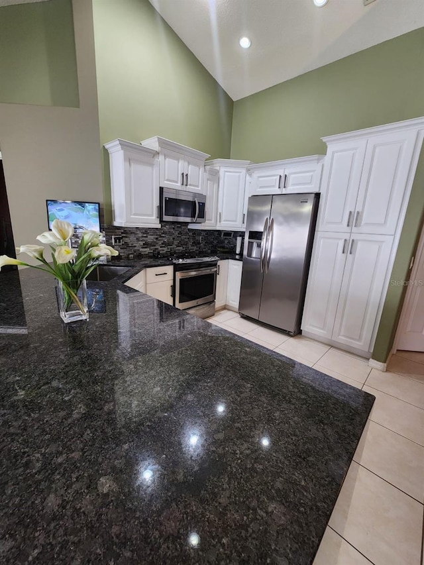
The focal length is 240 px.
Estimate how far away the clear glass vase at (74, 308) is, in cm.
107.4
